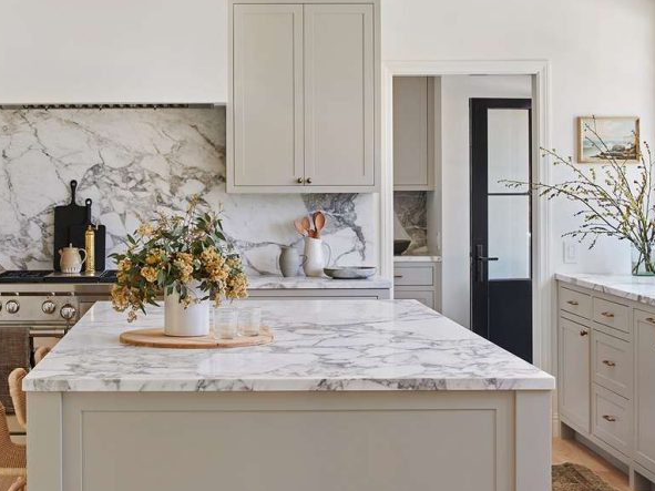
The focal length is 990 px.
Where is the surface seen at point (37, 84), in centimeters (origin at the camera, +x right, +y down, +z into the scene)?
(-150, -83, 501)

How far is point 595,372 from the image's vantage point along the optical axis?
503 centimetres

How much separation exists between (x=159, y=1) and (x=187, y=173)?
989mm

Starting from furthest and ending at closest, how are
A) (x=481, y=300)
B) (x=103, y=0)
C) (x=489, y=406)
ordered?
(x=481, y=300) → (x=103, y=0) → (x=489, y=406)

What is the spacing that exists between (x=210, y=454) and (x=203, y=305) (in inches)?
25.4

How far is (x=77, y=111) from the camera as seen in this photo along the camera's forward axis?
550 cm

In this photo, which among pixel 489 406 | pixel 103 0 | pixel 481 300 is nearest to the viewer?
pixel 489 406

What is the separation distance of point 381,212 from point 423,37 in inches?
39.8

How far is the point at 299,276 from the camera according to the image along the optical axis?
5550 millimetres

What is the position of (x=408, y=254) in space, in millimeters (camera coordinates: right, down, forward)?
(599, 66, 7423)

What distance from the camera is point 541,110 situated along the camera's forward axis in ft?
18.5

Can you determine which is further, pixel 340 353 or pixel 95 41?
pixel 95 41

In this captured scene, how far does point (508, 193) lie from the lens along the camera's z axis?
743 cm

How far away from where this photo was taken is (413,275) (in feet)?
23.6

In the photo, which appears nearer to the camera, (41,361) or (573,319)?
(41,361)

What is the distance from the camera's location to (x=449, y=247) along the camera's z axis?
7.27 meters

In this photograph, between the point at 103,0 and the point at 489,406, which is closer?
the point at 489,406

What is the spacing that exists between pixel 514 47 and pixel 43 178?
2.75 m

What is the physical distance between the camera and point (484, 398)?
2.52 metres

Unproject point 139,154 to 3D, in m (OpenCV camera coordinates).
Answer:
(-1.07, -0.52, 5.54)

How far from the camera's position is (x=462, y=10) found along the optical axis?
5579 millimetres

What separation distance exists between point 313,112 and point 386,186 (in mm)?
678

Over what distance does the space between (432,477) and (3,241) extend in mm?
3687
